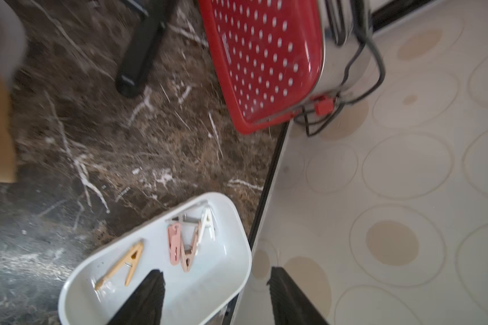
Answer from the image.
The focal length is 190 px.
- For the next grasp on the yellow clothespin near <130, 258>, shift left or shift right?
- Confirmed: left.
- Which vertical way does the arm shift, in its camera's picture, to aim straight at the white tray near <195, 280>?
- Direction: down.
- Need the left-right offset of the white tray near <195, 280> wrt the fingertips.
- Should be 1.6 inches to the left.
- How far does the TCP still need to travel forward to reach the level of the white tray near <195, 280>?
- Looks like 6.2 inches.
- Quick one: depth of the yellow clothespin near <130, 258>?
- Around 11.1 inches.
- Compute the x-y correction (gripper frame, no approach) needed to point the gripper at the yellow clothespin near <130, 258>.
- Shift 5.1 inches to the left and 5.8 inches down.
